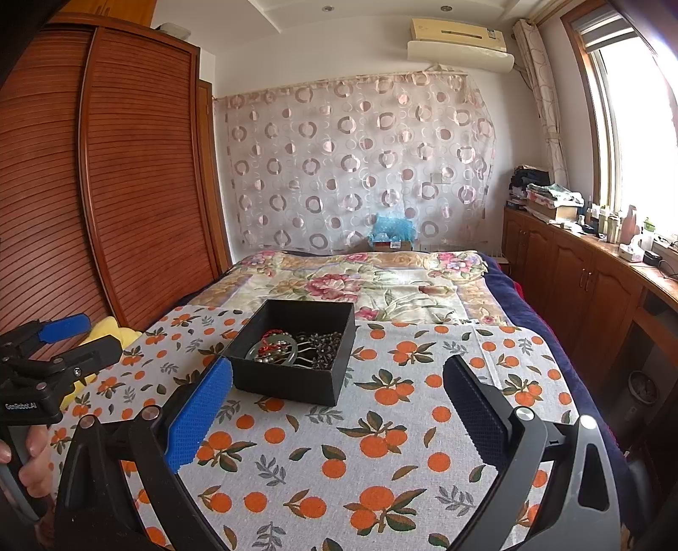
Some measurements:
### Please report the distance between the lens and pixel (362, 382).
1 ft

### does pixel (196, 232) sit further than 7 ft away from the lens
No

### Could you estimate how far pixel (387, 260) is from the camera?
5 ft

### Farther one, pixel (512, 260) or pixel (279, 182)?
Pixel (279, 182)

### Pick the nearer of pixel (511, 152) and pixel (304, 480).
Pixel (304, 480)

